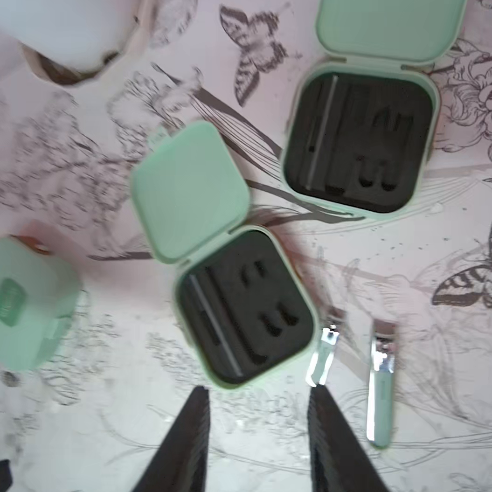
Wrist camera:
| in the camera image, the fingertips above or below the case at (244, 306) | Below. |
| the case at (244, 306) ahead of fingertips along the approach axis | 14.5cm. |
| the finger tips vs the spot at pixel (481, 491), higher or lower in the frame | Higher. |
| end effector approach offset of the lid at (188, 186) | 22.1cm. |
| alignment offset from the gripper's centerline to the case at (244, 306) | 1.3cm to the left / 8.8cm down. |
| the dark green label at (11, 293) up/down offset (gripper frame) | 11.3cm down. |
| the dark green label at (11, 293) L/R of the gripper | Left. |
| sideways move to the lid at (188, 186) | 6.9cm to the left. |
